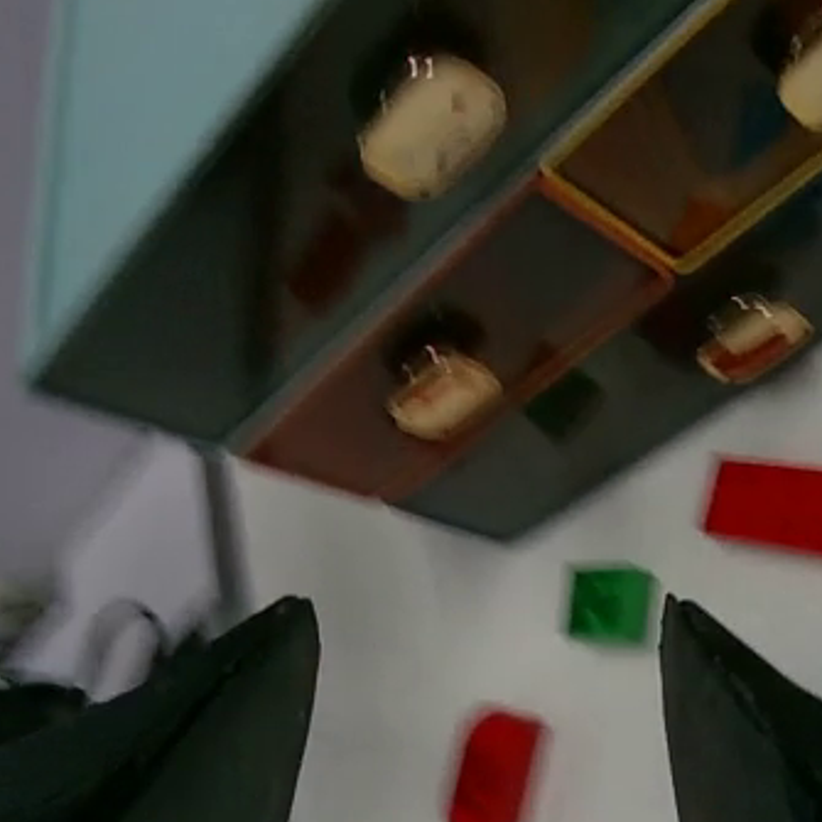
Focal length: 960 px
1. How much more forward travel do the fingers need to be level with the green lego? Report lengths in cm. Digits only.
14.2
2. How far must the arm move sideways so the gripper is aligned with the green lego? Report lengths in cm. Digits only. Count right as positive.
+3.8
